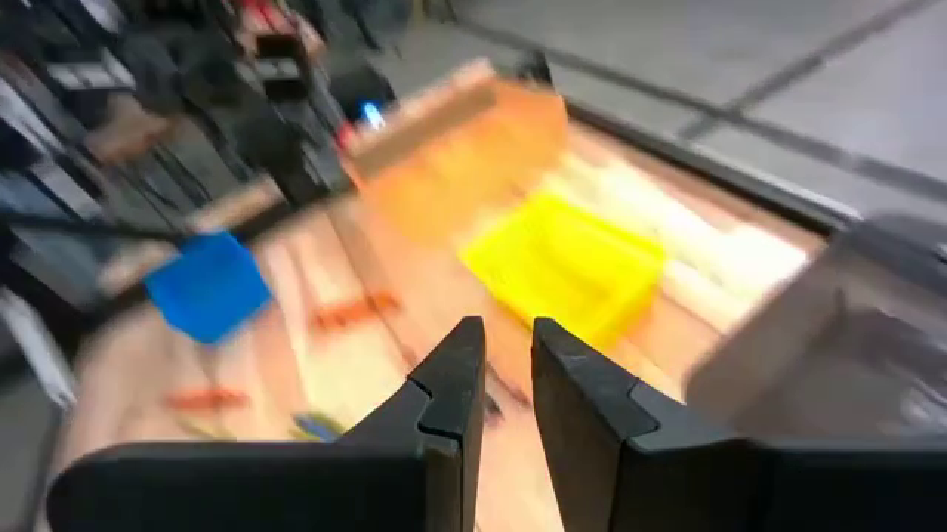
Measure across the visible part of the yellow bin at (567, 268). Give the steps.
Real span: about 15.3 cm
Edges: (485, 234), (645, 308)
Span in pixels = sqrt((645 - 485)^2 + (308 - 234)^2) = 176 px
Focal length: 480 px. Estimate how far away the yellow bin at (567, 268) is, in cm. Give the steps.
Depth = focal length * real span / span in pixels = 480 * 15.3 / 176 = 41.7 cm
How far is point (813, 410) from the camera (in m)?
0.295
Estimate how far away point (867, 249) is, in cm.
28.2
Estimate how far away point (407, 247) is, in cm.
53.7
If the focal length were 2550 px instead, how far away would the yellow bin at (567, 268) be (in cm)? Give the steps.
Depth = focal length * real span / span in pixels = 2550 * 15.3 / 176 = 221.7 cm
